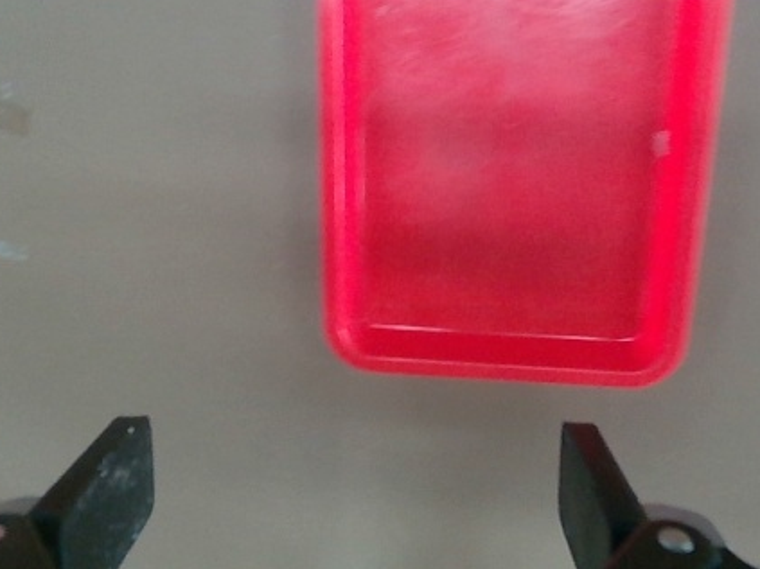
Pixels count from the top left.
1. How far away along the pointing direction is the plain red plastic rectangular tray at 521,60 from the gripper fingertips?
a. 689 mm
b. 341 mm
b.
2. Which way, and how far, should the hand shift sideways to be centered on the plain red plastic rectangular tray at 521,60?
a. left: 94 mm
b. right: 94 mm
b.
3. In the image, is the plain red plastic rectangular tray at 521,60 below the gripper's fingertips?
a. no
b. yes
a.
